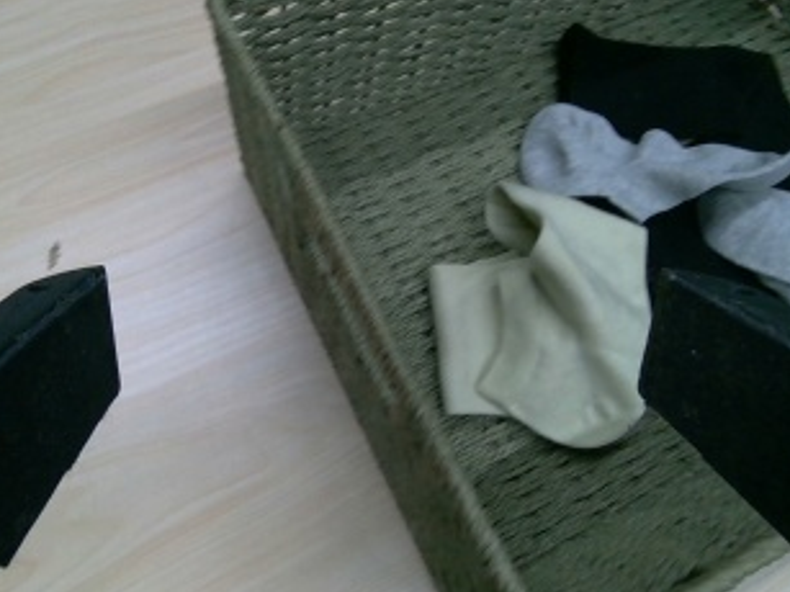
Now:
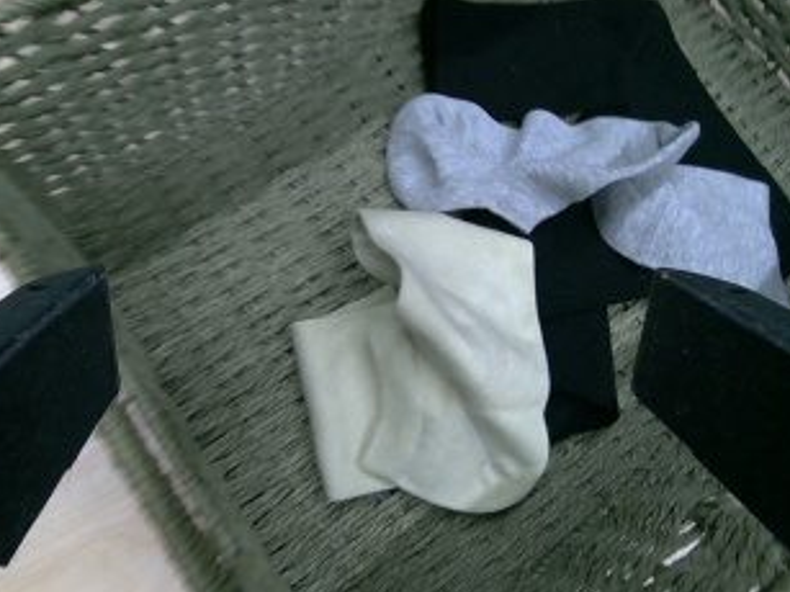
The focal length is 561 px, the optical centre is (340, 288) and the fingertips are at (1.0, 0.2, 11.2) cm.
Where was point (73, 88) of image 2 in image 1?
[305, 44]
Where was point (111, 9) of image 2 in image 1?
out of view
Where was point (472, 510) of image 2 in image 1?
[571, 444]
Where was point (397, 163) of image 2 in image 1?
[530, 155]
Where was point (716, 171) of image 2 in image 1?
out of view
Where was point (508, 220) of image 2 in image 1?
[624, 209]
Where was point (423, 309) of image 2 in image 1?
[561, 256]
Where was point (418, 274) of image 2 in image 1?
[554, 230]
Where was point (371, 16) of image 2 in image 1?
[522, 36]
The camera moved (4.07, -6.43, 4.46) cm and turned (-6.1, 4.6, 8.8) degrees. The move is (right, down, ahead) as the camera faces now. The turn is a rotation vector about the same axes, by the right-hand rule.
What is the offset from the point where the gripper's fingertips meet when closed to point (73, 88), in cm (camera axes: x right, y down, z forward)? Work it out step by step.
In image 1: (305, 44)
Lens distortion: small
With the camera's turn undone = (305, 44) rotated by (6.1, -4.6, -8.8) degrees = (212, -21)
Shift in x = 212 − 73 = 139 px
Pixels from centre = 212 − 340 = -128 px
Depth = (focal length × move right − pixels from centre × move ahead) ÷ shift = (561 × 4.07 − (-128) × 4.46) ÷ 139 = (2283.27 − (-570.88)) ÷ 139 = 2854.15 ÷ 139 = 20.5 cm
Right of the camera = (x − centre x) × depth ÷ focal length = (73 − 340) × 20.5 ÷ 561 = -9.8 cm
Down from the camera = (y − centre y) × depth ÷ focal length = (88 − 288) × 20.5 ÷ 561 = -7.3 cm
Offset = (right, down, depth) − fingertips = (-9.8, -7.3, 20.5) − (1.0, 0.2, 11.2) = (-10.8, -7.5, 9.3) cm
Would the fingertips close on that exact spot? no
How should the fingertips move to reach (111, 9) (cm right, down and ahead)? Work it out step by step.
In image 1: out of view, so can't triangulate
Estimated depth ≈ 18.6 cm
Right of the camera = (x − centre x) × depth ÷ focal length = (111 − 340) × 18.6 ÷ 561 = -7.6 cm
Down from the camera = (y − centre y) × depth ÷ focal length = (9 − 288) × 18.6 ÷ 561 = -9.3 cm
Offset = (right, down, depth) − fingertips = (-7.6, -9.3, 18.6) − (1.0, 0.2, 11.2) = (-8.6, -9.5, 7.4) cm
Would the fingertips close on that exact spot? no
